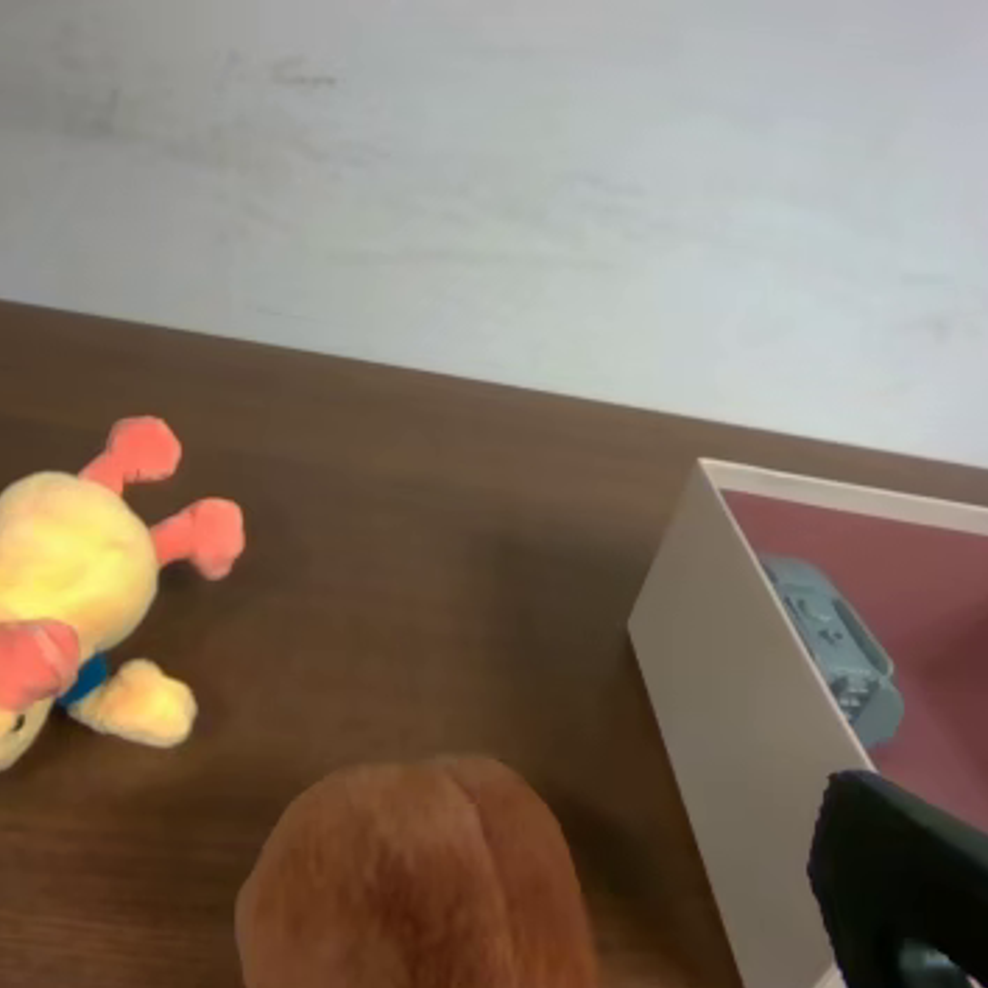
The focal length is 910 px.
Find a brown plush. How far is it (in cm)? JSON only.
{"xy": [411, 902], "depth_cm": 18.8}
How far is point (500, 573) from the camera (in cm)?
43.8
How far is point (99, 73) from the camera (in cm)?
53.1
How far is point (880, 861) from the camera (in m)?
0.084
